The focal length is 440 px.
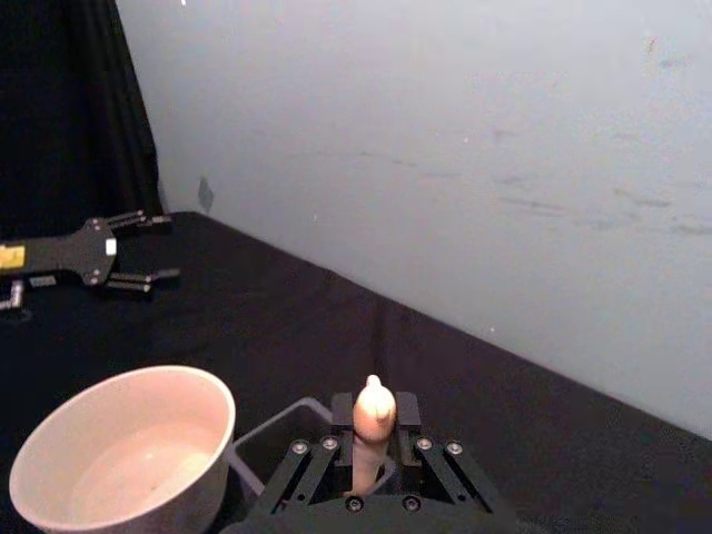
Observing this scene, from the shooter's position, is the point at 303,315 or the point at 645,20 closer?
the point at 645,20

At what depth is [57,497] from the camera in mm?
275

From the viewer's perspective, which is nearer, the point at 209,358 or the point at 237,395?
the point at 237,395

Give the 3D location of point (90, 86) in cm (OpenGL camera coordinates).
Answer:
(-52.5, 36.2, -86.6)

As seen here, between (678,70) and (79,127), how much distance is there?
3.245 ft

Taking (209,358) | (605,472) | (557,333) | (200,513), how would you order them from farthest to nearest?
(209,358) → (557,333) → (605,472) → (200,513)

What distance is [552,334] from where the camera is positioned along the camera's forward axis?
0.422m

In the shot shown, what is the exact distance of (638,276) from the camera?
0.350 m

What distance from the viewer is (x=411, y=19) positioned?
0.418 meters

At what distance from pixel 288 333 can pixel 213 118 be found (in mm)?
440

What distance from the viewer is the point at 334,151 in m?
0.555

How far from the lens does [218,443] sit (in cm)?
31.9

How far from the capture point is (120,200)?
95.3 centimetres

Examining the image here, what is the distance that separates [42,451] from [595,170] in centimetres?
44.3

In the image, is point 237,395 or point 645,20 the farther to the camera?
point 237,395

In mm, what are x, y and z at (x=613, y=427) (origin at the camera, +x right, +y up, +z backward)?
(215, -133, -359)

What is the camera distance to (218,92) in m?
0.700

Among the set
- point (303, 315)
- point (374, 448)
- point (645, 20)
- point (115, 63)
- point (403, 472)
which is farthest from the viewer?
point (115, 63)

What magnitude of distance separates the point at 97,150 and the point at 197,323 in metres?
0.619

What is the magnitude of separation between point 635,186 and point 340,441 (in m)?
0.313

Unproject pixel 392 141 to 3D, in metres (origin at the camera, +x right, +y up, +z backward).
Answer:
(0.042, 0.139, -0.484)

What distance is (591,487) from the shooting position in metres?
0.314

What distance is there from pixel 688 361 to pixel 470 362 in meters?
0.178
